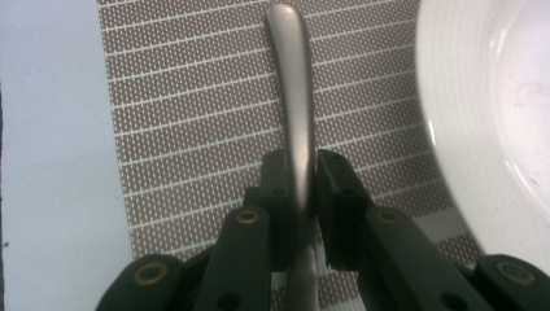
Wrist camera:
The distance from the camera to the striped placemat at pixel (195, 97) comes out to 4.7 inches.
In terms of distance to the camera, between point (496, 211) and point (280, 71) the larger belongs to point (280, 71).
The distance of the striped placemat at pixel (195, 97) from the metal utensil at pixel (292, 78) is about 1.7 inches.
